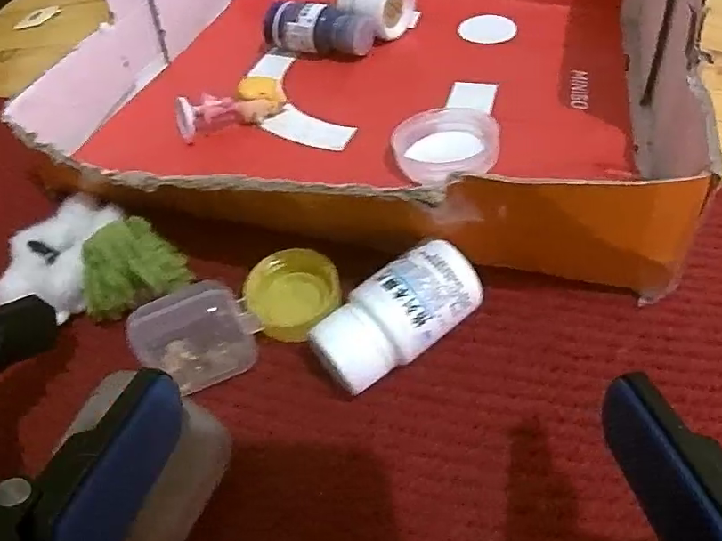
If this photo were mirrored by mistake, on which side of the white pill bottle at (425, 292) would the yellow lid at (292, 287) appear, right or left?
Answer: right
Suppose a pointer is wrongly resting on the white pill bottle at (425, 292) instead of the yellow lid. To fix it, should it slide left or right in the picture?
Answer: left
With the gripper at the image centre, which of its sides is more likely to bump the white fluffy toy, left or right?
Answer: left
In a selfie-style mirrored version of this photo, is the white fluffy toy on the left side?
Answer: no
